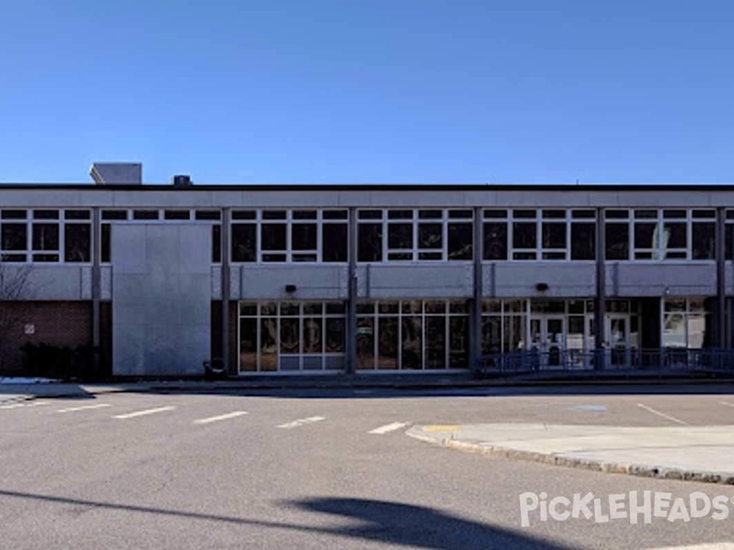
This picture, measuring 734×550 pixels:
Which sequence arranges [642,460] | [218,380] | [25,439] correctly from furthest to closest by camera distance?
[218,380]
[25,439]
[642,460]

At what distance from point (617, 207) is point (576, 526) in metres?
29.8

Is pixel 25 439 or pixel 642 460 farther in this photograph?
pixel 25 439

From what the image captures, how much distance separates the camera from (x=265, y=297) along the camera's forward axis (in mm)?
35413

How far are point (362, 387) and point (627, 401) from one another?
31.4 ft

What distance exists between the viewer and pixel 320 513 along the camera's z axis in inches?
342

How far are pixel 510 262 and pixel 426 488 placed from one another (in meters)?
26.6

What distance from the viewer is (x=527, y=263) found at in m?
36.2

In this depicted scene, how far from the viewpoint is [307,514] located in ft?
28.2

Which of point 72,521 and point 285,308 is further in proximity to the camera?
point 285,308

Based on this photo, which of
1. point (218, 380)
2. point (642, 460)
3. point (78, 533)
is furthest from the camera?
point (218, 380)

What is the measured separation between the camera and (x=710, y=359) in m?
35.0

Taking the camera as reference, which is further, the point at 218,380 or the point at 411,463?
the point at 218,380

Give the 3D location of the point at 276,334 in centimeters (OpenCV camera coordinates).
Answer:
(-354, 232, 3608)

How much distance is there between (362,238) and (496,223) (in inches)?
209

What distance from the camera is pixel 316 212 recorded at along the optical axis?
36.0m

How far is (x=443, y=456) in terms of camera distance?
13127mm

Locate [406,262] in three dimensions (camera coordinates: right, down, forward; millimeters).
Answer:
(1542, -466, 35840)

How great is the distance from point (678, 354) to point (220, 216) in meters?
18.1

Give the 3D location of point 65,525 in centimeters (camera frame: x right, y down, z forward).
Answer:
(-262, 218, 802)

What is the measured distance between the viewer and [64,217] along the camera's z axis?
35.2 metres

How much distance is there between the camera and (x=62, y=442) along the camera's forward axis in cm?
1436

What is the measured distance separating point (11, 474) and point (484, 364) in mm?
26104
